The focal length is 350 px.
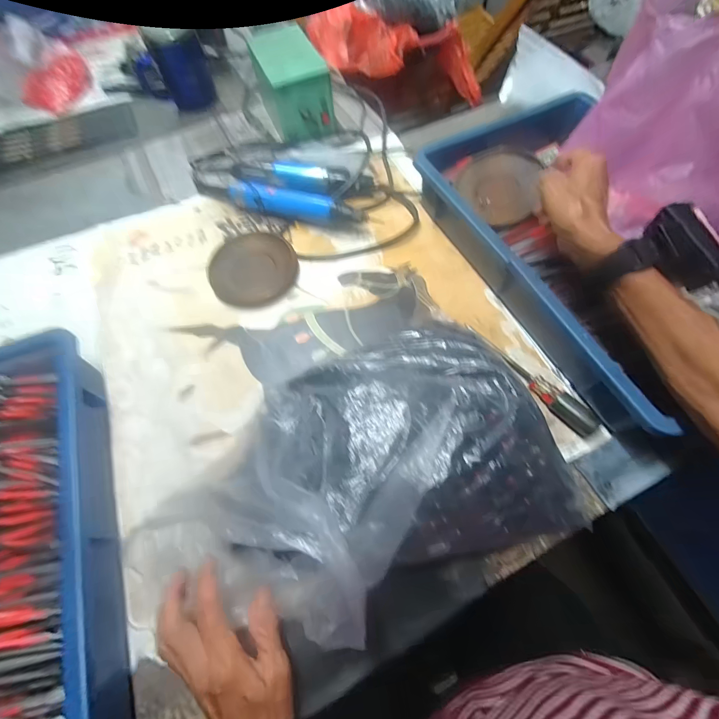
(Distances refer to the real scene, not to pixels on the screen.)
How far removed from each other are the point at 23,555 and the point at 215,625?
0.595ft

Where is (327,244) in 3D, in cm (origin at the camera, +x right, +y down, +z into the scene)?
(-4.6, -16.4, 49.9)

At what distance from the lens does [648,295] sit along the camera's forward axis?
278 millimetres

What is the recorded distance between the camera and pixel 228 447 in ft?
1.215

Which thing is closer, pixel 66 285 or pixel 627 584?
pixel 66 285

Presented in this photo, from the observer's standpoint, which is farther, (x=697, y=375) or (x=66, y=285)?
(x=66, y=285)

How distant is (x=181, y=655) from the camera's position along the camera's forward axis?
0.248 metres

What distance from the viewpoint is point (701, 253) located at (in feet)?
0.879

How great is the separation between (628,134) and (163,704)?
0.673m

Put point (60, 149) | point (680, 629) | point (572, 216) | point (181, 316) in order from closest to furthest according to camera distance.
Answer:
point (572, 216)
point (181, 316)
point (60, 149)
point (680, 629)

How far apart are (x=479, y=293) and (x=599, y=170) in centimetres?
17.6

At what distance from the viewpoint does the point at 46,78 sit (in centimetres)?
66.4

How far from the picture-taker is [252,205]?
0.506 m

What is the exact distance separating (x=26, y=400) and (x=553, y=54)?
2.736ft

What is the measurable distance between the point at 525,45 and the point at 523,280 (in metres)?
0.416

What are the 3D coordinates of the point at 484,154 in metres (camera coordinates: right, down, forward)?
(0.171, -0.280, 0.478)

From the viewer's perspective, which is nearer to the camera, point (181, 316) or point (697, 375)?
point (697, 375)

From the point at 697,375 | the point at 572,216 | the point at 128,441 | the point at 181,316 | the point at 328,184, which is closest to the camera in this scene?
the point at 697,375

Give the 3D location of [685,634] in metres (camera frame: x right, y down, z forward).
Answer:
(0.699, 0.589, 0.749)

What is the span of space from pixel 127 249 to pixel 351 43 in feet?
1.953

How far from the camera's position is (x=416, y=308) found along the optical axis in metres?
0.448

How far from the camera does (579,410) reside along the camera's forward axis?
36.5cm

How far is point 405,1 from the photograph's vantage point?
2.134 feet
